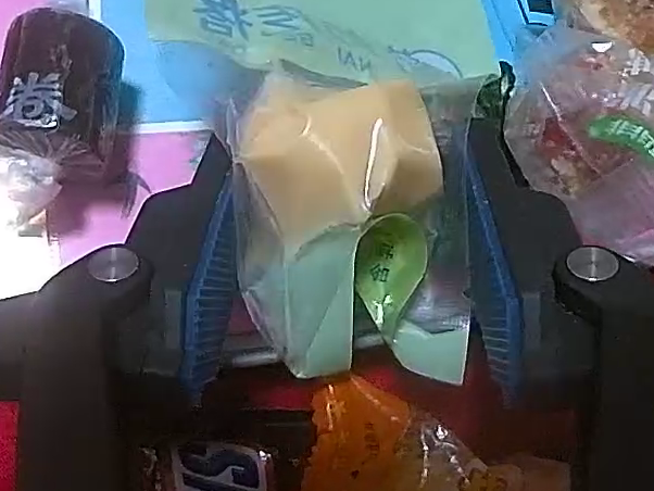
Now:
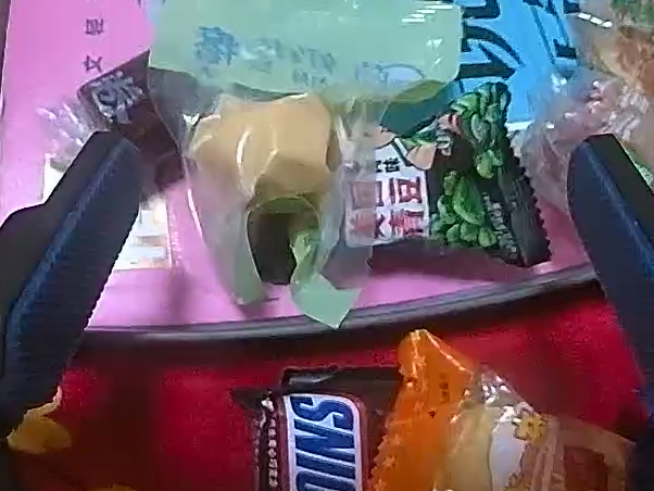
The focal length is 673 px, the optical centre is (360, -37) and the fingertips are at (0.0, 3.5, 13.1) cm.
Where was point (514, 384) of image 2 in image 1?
[463, 435]
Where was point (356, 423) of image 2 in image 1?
[262, 479]
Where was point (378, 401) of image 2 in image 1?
[295, 451]
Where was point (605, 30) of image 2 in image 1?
out of view
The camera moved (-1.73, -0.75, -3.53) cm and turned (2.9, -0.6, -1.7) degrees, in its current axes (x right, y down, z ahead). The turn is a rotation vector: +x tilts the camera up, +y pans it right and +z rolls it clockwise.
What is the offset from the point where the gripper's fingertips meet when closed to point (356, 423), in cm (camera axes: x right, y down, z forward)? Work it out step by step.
Match in image 1: (262, 479)
Lens distortion: too large to triangulate
Depth ≈ 11.9 cm
Right of the camera ≈ -0.1 cm
Down from the camera ≈ 9.8 cm
From the fingertips = (right, down, depth) − fingertips = (-0.1, 9.8, 11.9) − (0.0, 3.5, 13.1) = (-0.1, 6.3, -1.2) cm
Is that point where the fingertips would close? no
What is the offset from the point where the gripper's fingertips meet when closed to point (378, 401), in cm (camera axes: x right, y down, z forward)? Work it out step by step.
Match in image 1: (295, 451)
Lens distortion: too large to triangulate
Depth ≈ 12.3 cm
Right of the camera ≈ 0.4 cm
Down from the camera ≈ 9.5 cm
From the fingertips = (right, down, depth) − fingertips = (0.4, 9.5, 12.3) − (0.0, 3.5, 13.1) = (0.4, 6.0, -0.8) cm
Is that point where the fingertips would close? no
